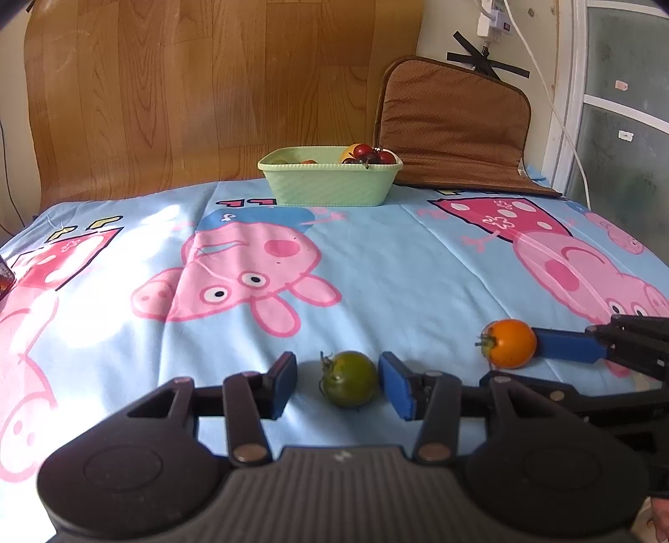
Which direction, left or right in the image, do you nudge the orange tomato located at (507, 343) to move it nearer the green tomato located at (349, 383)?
left
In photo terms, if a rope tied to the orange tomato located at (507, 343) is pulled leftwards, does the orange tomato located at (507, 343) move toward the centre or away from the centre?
toward the centre
